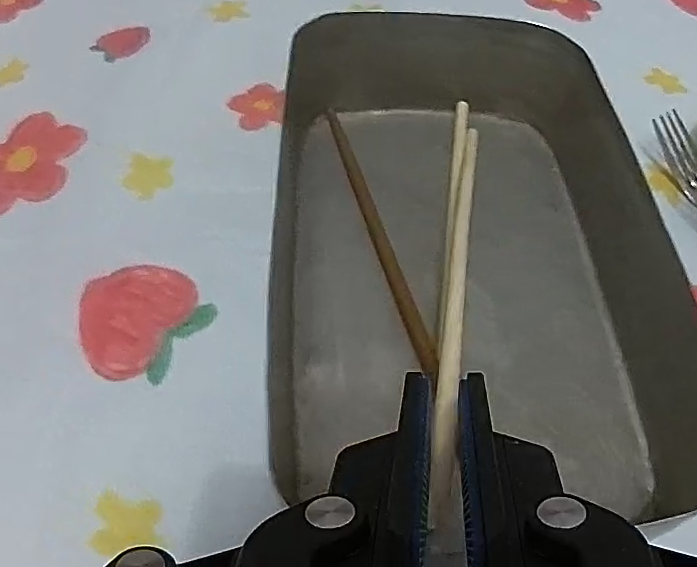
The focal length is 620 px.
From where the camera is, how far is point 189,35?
32.3 centimetres

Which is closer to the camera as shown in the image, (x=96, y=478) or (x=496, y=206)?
(x=96, y=478)

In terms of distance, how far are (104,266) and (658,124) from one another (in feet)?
0.912

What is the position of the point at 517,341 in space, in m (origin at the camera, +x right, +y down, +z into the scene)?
(0.059, 0.021, 0.212)

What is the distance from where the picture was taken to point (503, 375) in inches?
8.04

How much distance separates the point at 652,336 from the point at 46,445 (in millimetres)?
207

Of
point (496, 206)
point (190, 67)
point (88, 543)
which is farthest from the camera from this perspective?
point (190, 67)

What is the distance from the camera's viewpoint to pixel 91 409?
7.69 inches

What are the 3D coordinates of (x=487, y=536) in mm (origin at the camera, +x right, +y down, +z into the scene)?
(17, 34, 75)

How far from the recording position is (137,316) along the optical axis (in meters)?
0.217

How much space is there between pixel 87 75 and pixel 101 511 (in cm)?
23.0

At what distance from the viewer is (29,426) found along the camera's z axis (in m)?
0.190

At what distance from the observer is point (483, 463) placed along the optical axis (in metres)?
0.091

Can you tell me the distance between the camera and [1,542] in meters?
0.166

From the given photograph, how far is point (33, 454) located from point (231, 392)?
7.5 centimetres

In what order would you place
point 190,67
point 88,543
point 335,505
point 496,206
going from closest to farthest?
point 335,505 → point 88,543 → point 496,206 → point 190,67

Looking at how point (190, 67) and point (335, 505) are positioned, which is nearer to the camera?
point (335, 505)

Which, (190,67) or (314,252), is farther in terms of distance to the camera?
(190,67)

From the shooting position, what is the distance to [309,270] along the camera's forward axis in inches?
8.98

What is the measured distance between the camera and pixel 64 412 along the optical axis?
0.637 feet

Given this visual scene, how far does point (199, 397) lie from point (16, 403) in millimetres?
70

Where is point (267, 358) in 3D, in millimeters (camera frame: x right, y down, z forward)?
(-26, 24, 197)

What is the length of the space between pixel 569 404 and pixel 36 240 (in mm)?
219
